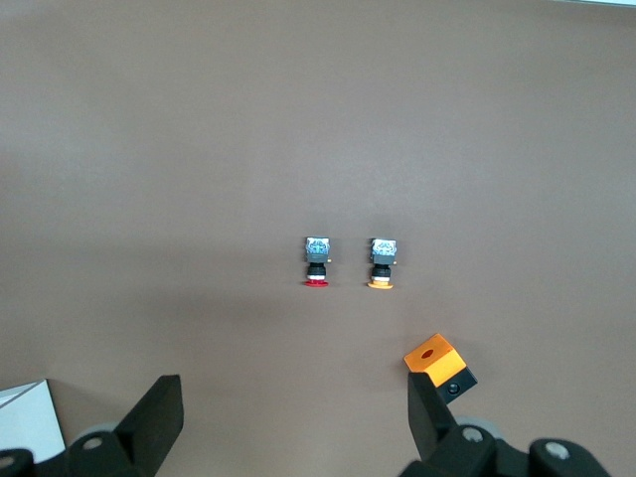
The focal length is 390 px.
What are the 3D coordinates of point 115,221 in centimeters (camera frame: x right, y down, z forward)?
(-32.4, -3.0, 60.6)

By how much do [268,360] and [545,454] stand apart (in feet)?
1.872

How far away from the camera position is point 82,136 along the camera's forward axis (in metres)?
0.595

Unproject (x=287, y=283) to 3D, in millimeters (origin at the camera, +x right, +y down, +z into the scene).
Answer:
(-52, 70, 618)

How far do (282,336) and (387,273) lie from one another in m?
0.197

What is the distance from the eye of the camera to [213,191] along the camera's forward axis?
605mm

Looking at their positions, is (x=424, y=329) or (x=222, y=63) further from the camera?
(x=424, y=329)

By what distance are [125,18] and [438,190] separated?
1.804 ft

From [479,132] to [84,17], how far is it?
0.632 m

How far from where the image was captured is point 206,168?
601 mm

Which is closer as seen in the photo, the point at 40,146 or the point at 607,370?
the point at 40,146

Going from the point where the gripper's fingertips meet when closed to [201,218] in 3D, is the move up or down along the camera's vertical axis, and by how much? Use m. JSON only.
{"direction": "up", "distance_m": 0.094}

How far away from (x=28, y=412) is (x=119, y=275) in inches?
9.42

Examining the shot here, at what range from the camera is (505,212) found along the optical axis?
2.013 feet

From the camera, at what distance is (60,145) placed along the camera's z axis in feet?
1.952

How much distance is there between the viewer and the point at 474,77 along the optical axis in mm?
595

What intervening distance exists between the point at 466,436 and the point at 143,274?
1.981ft

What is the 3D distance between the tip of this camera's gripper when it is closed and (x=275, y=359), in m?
0.488

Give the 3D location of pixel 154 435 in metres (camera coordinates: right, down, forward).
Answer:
(-0.054, 0.064, 0.124)

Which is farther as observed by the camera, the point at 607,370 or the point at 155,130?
the point at 607,370

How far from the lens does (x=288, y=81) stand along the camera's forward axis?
1.942 ft

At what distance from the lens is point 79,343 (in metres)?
0.620

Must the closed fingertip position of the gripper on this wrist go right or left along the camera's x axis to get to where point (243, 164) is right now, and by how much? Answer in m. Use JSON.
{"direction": "left", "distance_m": 0.109}

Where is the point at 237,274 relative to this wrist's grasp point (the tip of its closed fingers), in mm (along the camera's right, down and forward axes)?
(-123, -4, 452)

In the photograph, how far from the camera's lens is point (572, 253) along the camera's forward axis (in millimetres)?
620
